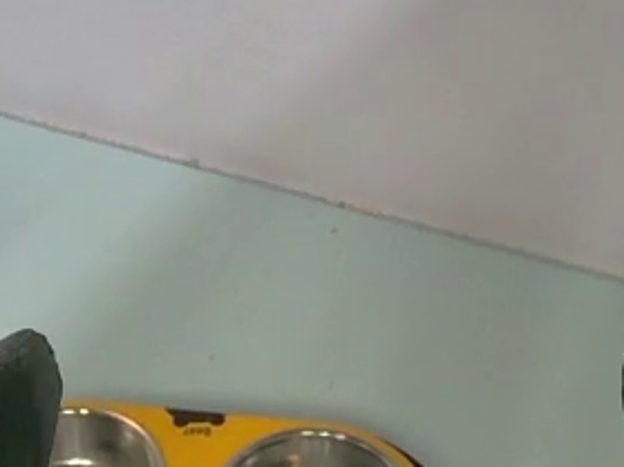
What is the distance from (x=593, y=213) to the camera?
0.910 m

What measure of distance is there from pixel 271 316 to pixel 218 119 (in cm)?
26.2

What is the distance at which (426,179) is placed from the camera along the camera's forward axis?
96.4 cm

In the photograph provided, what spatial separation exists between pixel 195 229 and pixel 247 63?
6.88 inches

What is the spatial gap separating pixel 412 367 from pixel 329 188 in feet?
0.872

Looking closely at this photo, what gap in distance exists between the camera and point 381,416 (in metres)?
0.769

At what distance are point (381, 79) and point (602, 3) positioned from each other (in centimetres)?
22.1

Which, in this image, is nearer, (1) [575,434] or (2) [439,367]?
(1) [575,434]

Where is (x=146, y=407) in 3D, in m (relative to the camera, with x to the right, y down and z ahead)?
(-0.120, 0.127, 0.707)

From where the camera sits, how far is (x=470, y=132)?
91.5cm

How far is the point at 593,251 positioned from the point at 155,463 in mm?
486

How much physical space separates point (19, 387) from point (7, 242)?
2.760 feet

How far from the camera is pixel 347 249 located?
0.941 meters

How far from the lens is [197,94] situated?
101.9cm

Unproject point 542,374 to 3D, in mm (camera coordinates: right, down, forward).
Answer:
(196, 120, 812)

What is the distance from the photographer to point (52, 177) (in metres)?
1.027

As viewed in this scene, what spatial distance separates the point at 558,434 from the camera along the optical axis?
2.480ft

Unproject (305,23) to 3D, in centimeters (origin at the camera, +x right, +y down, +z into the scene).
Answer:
(-0.6, -20.1, 92.3)

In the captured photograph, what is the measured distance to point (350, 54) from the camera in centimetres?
92.3
